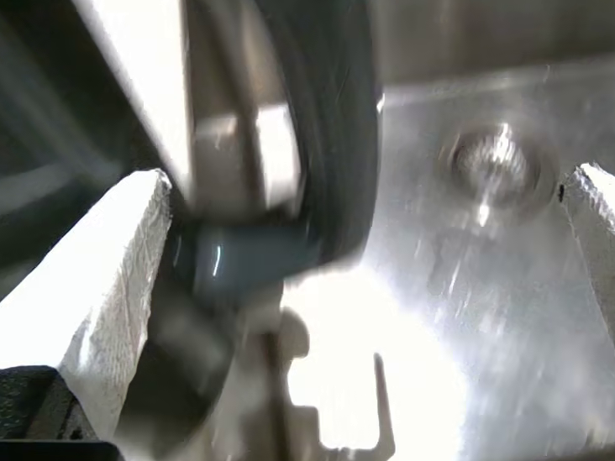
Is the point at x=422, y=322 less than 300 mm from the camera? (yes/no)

No

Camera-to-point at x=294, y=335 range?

477 mm

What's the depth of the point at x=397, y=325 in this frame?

476 mm

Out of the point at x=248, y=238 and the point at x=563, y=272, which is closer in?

The point at x=248, y=238

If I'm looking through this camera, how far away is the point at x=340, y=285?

493 mm

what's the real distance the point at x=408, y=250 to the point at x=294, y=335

131 mm

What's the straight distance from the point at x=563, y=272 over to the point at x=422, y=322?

138 mm

